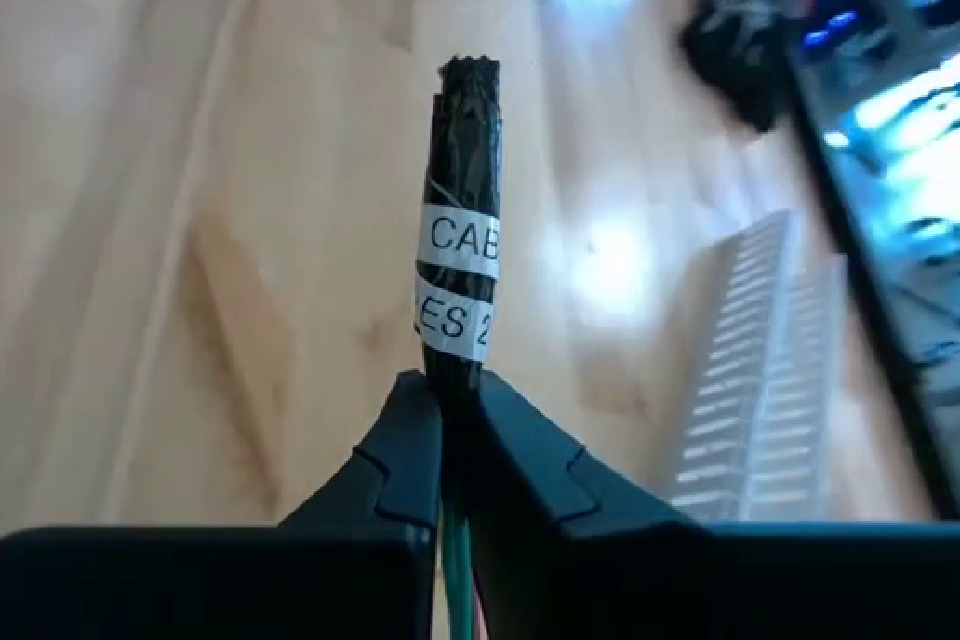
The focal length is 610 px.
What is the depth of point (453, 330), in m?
0.092
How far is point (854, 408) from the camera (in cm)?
41.6
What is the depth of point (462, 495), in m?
0.093
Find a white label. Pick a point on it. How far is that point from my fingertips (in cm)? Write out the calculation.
Where the fingertips would meet: pixel (467, 408), depth: about 10.9 cm
White label: pixel (458, 231), depth: about 9.1 cm
Ahead = object depth - fingertip depth = 9.1 - 10.9 = -1.8 cm
Right of the fingertips: about -0.3 cm
Down from the fingertips: about -3.0 cm
Straight-line distance = sqrt(ahead^2 + right^2 + down^2) = sqrt((-1.8)^2 + (-0.3)^2 + (-3.0)^2) = 3.5 cm
